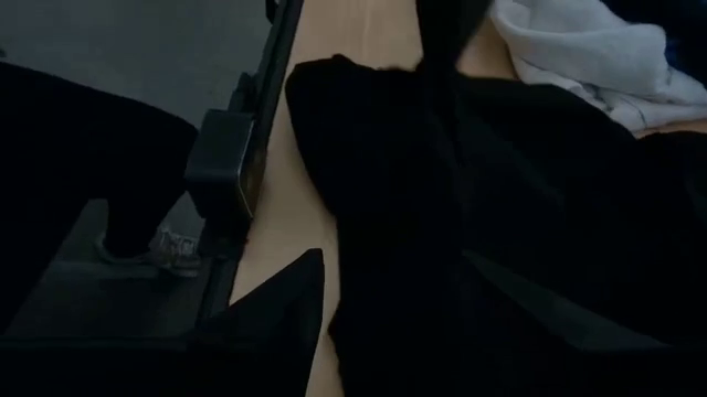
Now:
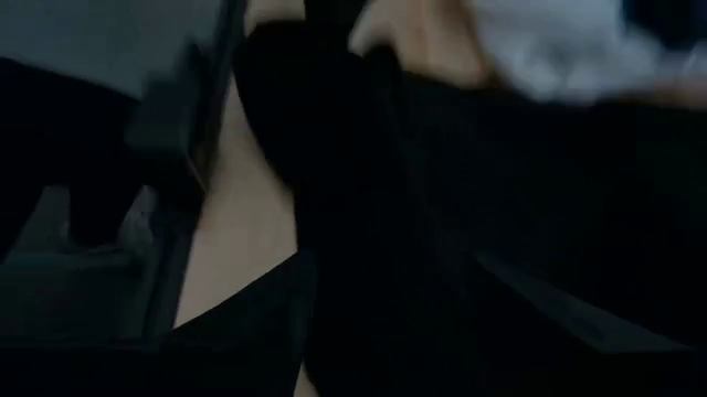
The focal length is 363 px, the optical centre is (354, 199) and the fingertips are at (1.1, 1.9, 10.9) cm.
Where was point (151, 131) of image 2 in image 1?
[209, 163]
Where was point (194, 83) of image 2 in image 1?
[249, 120]
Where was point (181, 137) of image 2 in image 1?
[235, 170]
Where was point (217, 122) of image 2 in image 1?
[265, 150]
